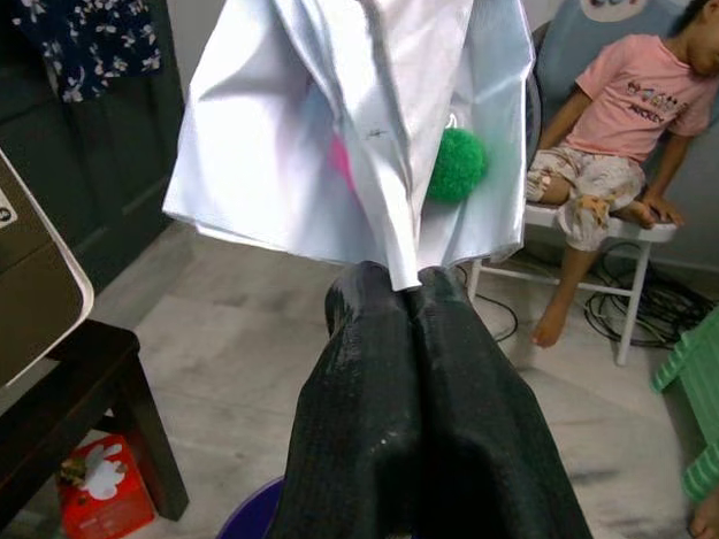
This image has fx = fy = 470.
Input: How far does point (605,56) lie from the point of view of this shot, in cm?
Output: approximately 101.0 centimetres
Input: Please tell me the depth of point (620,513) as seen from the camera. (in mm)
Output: approximately 862 millimetres
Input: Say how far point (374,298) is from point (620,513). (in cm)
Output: approximately 101.9 centimetres
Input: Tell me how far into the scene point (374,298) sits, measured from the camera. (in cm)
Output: approximately 8.1 centimetres
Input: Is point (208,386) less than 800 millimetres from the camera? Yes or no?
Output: no
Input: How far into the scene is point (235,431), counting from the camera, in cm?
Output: approximately 95.1 centimetres
